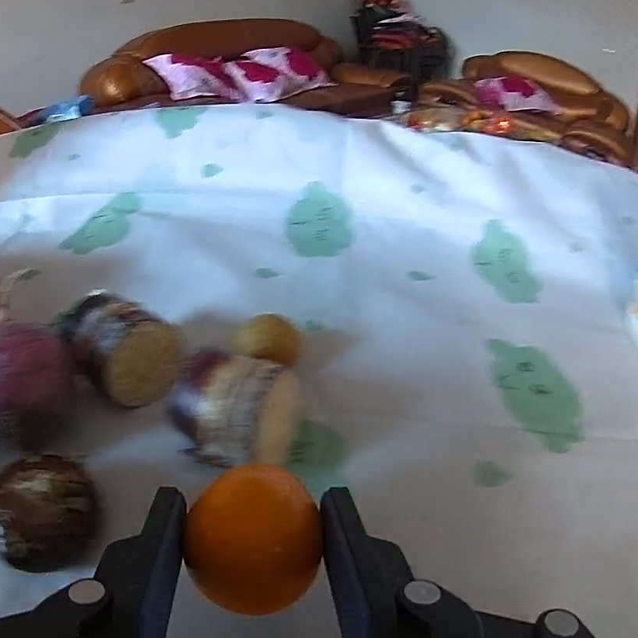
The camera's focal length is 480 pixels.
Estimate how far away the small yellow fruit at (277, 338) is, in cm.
19.2
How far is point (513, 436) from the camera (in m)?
0.166
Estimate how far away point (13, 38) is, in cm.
177.2
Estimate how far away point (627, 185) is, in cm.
24.7
